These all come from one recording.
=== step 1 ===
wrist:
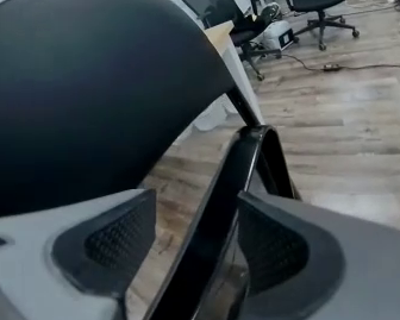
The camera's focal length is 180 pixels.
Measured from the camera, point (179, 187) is 4 feet away.
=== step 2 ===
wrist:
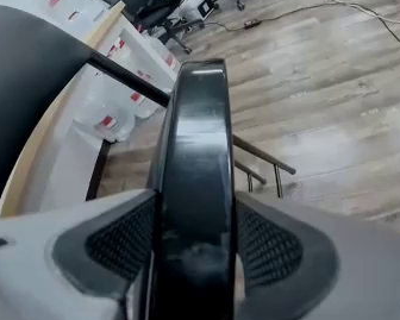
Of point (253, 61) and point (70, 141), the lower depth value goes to point (253, 61).
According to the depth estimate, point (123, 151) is 5 feet from the camera.
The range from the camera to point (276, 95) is 3 feet.
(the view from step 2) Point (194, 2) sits 5 feet from the camera.
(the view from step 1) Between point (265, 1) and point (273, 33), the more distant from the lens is point (265, 1).
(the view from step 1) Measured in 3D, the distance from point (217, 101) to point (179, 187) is 2 feet.
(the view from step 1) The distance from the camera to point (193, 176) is 4 feet.
